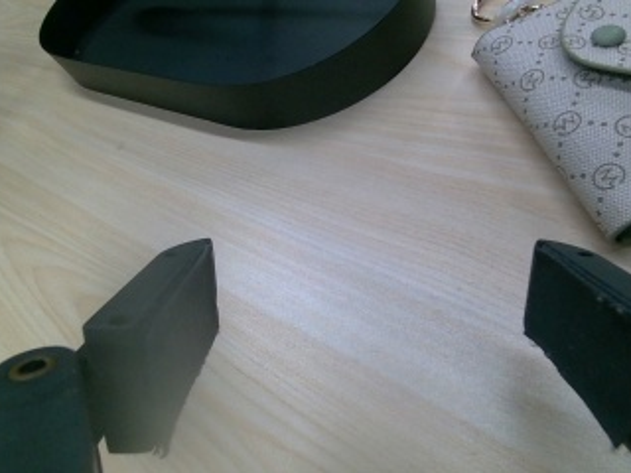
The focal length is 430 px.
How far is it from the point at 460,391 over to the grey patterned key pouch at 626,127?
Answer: About 9.8 centimeters apart.
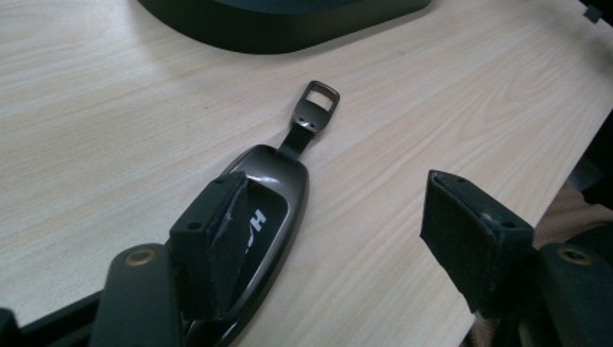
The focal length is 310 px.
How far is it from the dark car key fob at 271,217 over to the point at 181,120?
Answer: About 6.9 centimeters apart.
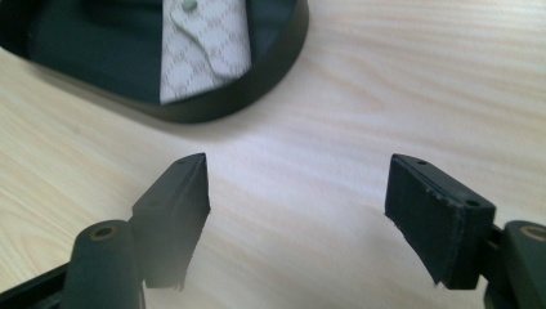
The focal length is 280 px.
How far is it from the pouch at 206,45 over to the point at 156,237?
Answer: About 13.4 centimeters apart.
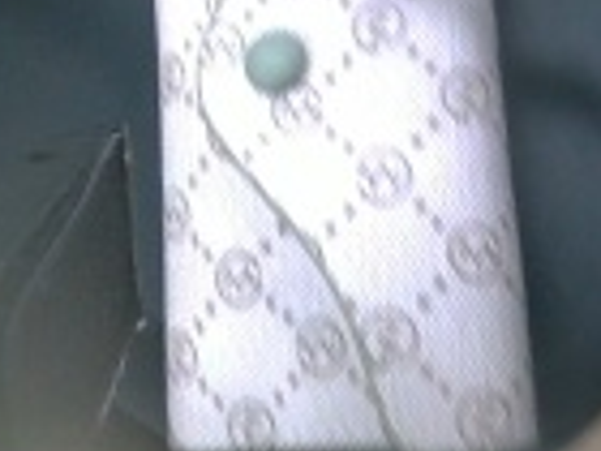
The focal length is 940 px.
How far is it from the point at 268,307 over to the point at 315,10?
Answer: About 4.9 centimeters apart.
